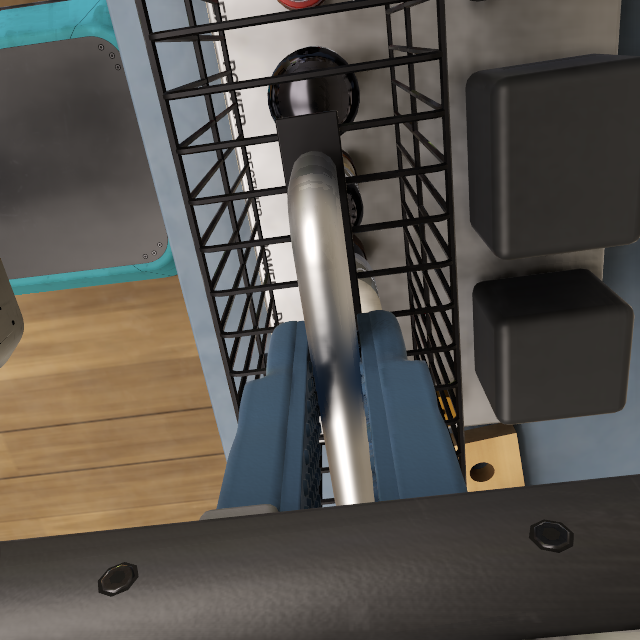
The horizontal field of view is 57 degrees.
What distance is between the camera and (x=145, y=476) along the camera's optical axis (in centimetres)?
151.3

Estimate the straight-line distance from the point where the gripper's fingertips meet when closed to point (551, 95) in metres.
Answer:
0.20

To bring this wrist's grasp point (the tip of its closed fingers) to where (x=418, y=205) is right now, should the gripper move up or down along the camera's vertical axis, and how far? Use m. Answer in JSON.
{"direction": "up", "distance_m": 0.051}

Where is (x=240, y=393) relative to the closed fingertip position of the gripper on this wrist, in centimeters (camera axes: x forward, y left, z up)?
(3.7, 3.2, -1.7)

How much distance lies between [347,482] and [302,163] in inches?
3.18

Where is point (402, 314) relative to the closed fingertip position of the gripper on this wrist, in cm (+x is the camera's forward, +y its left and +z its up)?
(1.3, -2.0, 0.9)

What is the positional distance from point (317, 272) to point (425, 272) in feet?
0.39

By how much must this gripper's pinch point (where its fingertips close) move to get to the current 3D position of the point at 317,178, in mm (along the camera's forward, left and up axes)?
(-33, 5, 39)

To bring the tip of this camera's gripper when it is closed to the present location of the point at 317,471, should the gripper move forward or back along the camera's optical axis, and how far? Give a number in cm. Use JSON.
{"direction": "back", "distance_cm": 3.6}

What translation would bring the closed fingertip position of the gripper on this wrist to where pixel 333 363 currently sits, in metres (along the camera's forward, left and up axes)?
(-0.026, 0.002, -0.002)

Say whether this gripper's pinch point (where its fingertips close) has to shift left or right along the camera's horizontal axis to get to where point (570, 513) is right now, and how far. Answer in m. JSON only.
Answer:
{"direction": "right", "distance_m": 0.024}

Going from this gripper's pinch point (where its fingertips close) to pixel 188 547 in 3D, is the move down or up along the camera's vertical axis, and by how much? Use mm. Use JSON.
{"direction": "down", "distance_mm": 20}

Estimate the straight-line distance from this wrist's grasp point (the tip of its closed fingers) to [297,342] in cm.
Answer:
1.9

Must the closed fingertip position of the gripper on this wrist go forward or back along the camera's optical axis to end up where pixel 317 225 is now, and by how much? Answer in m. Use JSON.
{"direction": "back", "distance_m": 0.038}

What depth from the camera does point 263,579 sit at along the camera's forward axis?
6.7cm

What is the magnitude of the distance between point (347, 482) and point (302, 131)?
0.298ft

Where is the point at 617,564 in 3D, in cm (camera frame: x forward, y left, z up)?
(6.2, -3.1, -2.6)

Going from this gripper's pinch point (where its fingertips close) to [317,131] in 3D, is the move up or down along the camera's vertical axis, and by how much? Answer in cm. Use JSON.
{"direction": "up", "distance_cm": 5.6}

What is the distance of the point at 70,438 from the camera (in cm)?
146.2

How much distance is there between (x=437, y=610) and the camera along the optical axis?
0.06 metres
